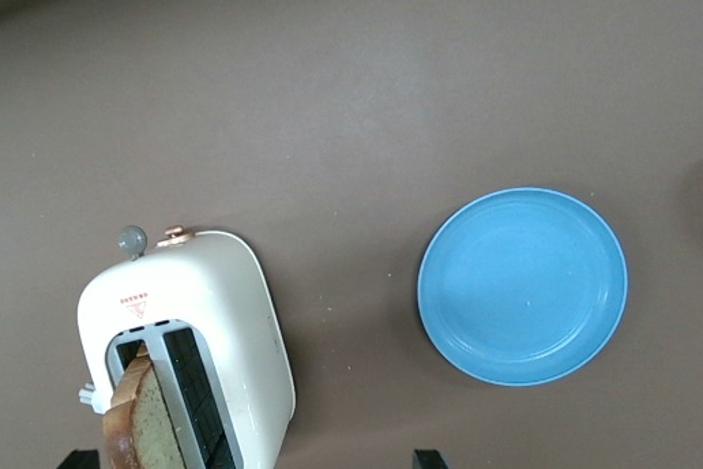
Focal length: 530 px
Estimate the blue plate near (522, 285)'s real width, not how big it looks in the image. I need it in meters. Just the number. 0.201
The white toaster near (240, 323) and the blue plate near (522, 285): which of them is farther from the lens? blue plate
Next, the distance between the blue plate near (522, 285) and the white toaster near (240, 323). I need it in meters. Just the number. 0.293
